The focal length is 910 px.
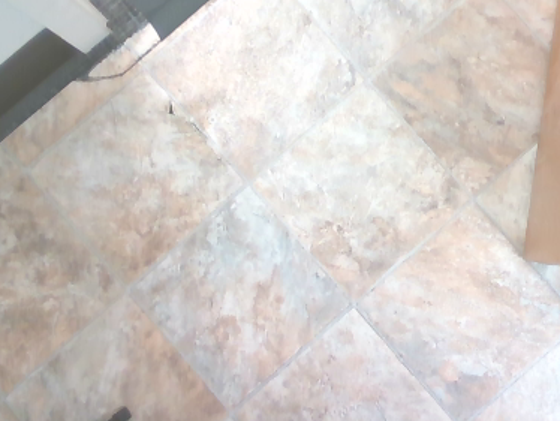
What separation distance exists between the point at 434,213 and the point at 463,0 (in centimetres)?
27.3

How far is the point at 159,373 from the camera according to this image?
115.4 cm

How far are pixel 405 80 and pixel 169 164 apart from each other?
12.40 inches

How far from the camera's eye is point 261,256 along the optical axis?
1144 millimetres

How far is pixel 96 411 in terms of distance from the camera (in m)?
1.161

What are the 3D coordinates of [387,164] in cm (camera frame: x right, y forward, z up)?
(13.4, 113.1, 5.8)

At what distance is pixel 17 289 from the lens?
1.173m

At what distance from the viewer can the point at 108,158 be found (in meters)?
1.165

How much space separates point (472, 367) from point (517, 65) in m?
0.381

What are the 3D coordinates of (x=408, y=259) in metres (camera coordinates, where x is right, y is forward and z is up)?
(0.159, 1.126, -0.062)

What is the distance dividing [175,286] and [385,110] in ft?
1.124

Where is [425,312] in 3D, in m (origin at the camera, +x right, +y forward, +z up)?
(0.181, 1.123, -0.126)

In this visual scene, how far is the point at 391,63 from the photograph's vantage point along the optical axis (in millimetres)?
1132

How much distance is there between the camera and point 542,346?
1.109 metres

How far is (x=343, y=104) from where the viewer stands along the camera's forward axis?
1.137 meters

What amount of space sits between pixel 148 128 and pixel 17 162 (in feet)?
0.556

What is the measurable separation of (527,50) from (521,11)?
5.0 cm

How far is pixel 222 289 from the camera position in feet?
3.768
